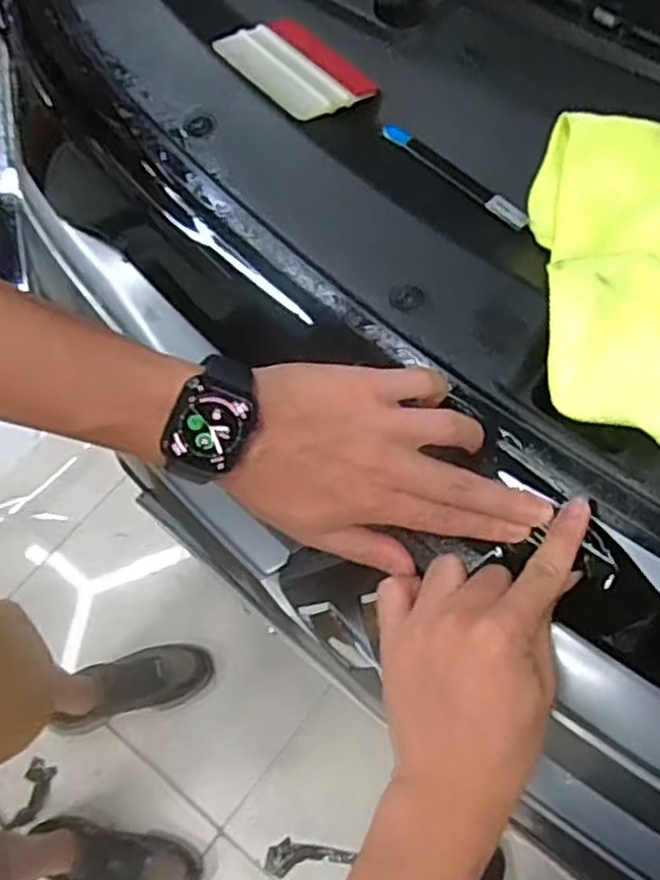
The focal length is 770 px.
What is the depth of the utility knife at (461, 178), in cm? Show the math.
Edges: (384, 125), (527, 227)
True size across the line of sight: about 11.9 cm
Size in pixels = sqrt((527 - 384)^2 + (227 - 125)^2) = 176 px
Depth = focal length * true size / size in pixels = 770 * 11.9 / 176 = 52.1 cm
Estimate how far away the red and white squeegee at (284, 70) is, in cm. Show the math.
Edges: (212, 42), (378, 94)
True size across the line of sight: about 12.5 cm
Size in pixels = sqrt((378 - 212)^2 + (94 - 42)^2) = 174 px
Depth = focal length * true size / size in pixels = 770 * 12.5 / 174 = 55.3 cm
